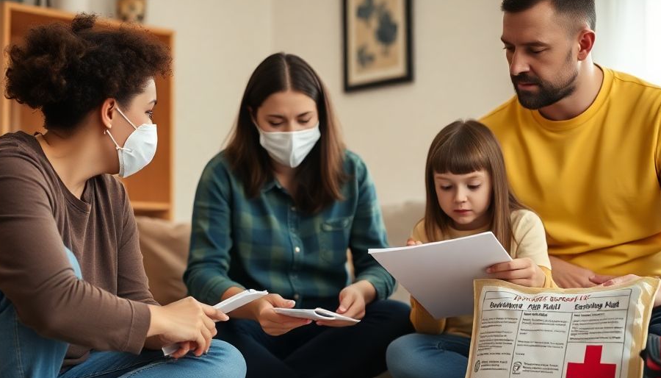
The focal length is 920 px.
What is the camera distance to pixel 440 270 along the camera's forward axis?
183cm

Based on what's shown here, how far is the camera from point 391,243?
311cm

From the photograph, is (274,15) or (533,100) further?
(274,15)

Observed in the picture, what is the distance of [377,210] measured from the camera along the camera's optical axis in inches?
96.9

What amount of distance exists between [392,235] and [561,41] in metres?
1.20

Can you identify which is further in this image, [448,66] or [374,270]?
[448,66]

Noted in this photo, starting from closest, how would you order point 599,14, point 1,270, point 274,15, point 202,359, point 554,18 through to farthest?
point 1,270 < point 202,359 < point 554,18 < point 599,14 < point 274,15

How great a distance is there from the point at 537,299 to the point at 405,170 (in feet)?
8.30

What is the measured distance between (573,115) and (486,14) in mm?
1861

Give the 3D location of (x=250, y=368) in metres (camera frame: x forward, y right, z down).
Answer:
(2.20, -0.19, 0.43)

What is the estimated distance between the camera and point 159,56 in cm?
176

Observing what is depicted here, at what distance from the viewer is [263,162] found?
239 cm

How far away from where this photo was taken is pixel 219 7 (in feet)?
15.3

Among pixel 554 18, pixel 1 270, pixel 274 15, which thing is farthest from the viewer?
pixel 274 15

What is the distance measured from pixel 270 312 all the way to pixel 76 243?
0.45 meters

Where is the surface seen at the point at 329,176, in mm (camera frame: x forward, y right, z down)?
(2356, -3, -31)

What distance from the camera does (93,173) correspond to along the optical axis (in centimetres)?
174

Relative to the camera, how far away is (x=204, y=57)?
4.58 m

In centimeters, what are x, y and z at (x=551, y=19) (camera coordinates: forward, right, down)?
(207, 49, -38)

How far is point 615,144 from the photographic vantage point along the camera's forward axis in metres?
2.06

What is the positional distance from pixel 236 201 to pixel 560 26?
35.4 inches

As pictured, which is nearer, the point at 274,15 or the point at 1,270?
the point at 1,270

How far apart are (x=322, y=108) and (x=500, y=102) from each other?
1642 mm
